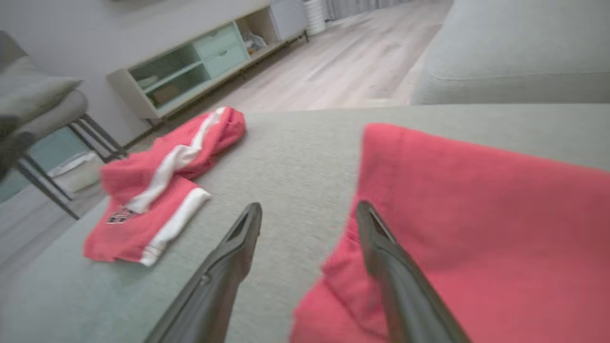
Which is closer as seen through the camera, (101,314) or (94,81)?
(101,314)

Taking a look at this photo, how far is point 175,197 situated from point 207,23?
2.553 m

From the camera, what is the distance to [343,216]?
6.77 inches

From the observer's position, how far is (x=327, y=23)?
3390 millimetres

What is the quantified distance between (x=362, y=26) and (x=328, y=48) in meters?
0.653

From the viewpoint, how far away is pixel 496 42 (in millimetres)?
378

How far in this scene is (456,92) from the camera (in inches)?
14.99

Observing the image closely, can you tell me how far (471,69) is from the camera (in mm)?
370

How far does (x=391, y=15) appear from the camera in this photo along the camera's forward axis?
248.6cm

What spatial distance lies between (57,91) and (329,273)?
1543mm

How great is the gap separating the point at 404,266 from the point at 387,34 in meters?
2.424

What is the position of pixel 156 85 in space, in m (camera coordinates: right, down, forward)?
(-1.080, -0.761, 1.668)

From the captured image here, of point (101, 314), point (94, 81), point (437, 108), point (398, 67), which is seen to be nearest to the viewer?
point (101, 314)

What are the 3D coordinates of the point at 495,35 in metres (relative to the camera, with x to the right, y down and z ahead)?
(0.334, -0.272, 0.393)

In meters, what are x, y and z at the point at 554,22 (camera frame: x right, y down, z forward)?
(0.411, -0.278, 0.355)

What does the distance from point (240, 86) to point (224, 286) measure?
2.384m

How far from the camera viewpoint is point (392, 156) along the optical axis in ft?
0.327

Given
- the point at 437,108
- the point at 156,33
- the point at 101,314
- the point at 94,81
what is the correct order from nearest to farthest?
the point at 101,314 < the point at 437,108 < the point at 94,81 < the point at 156,33

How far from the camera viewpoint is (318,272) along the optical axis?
14.6 cm

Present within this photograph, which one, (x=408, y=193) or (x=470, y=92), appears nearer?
(x=408, y=193)

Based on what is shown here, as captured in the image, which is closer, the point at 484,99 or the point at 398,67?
the point at 484,99

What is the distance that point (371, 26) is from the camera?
7.718 feet
